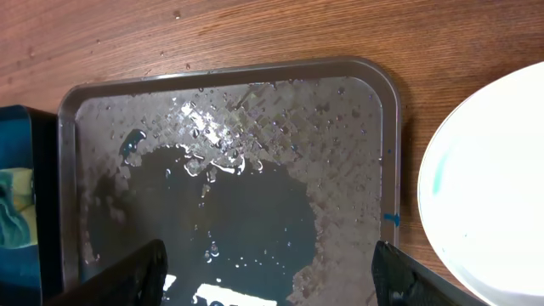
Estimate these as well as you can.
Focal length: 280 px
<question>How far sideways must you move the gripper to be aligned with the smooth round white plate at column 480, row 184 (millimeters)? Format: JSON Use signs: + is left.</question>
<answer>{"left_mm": -164}</answer>
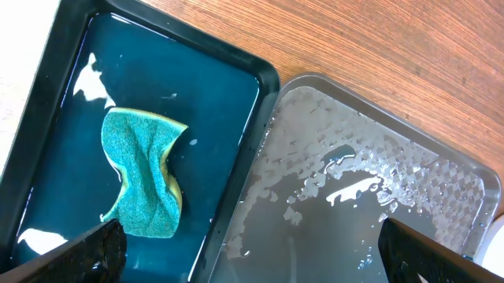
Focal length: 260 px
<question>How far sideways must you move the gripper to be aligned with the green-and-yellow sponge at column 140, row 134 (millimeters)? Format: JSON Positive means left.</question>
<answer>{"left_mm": 96}</answer>
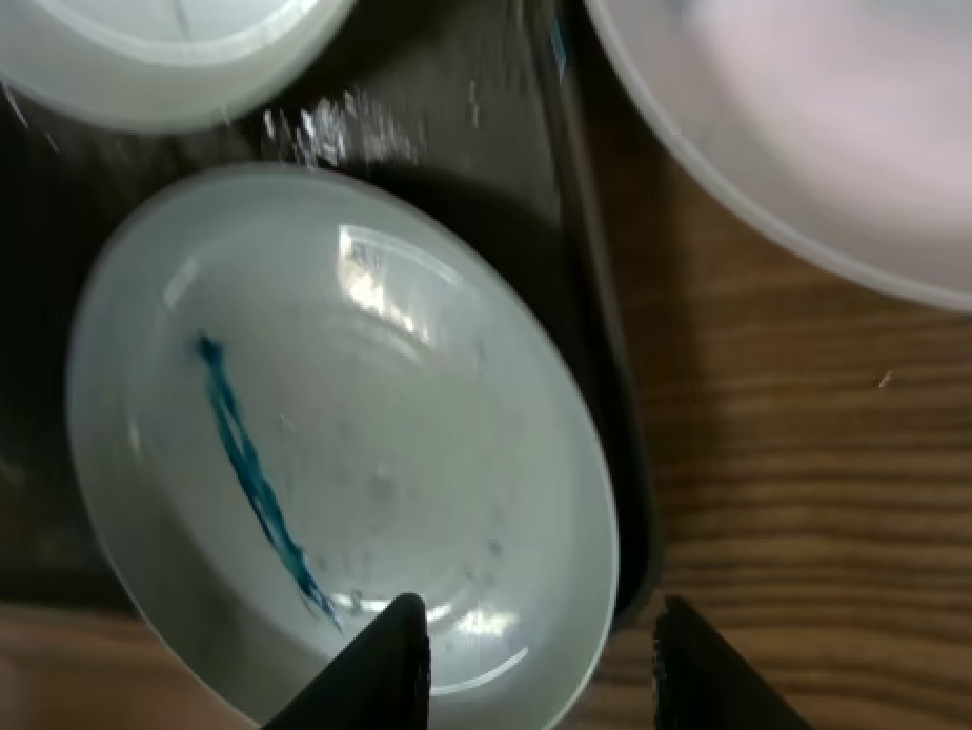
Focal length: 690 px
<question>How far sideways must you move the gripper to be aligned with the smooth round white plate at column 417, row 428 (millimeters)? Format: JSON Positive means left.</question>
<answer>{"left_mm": 35}</answer>
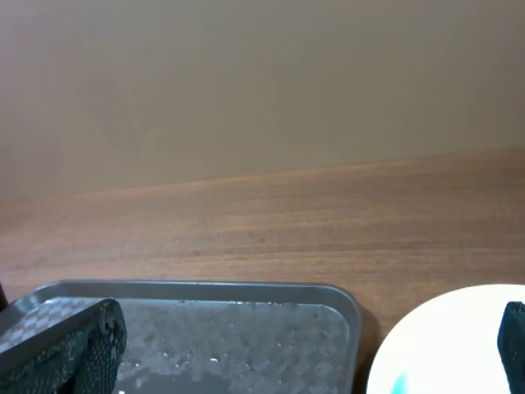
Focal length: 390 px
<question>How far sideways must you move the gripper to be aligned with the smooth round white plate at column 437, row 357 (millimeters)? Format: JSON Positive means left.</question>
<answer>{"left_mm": -89}</answer>
